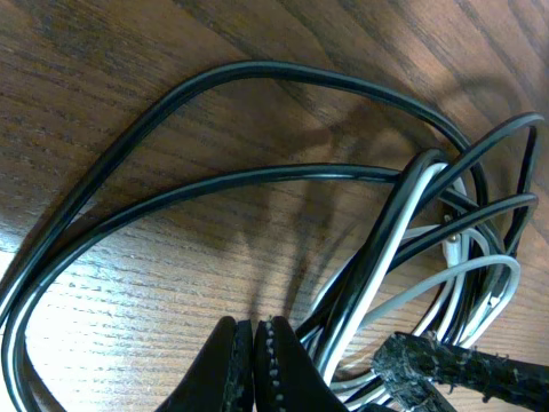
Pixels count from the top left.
Q1. Please tell me the depth of pixel [80, 285] as seen from the camera.
A. 96 mm
B. 134 mm
A1. A

Q2. Please tell me the depth of pixel [347, 287] as seen from the camera.
A. 57 mm
B. 101 mm
C. 32 mm
D. 18 mm
A2. B

Q3. Please tell me the depth of pixel [213, 272] as seen from the camera.
A. 248 mm
B. 114 mm
A3. B

